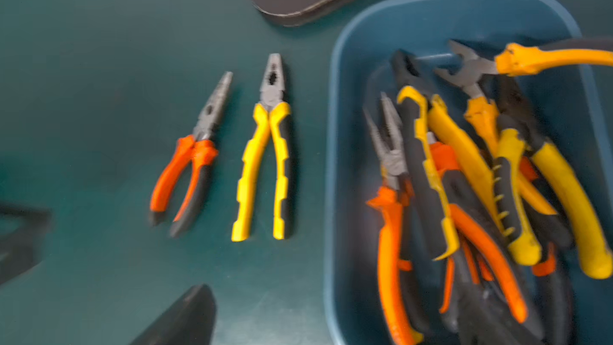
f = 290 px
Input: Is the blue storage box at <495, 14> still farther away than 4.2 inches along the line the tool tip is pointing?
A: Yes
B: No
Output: A
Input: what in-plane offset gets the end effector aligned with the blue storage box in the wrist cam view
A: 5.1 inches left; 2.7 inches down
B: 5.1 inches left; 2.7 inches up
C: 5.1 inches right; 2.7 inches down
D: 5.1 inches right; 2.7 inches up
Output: D
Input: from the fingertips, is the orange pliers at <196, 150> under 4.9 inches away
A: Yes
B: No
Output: B
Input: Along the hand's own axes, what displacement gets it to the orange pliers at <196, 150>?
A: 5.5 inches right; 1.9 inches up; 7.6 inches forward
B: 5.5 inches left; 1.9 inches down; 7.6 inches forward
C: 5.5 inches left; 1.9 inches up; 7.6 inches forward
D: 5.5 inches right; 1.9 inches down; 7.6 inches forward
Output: B
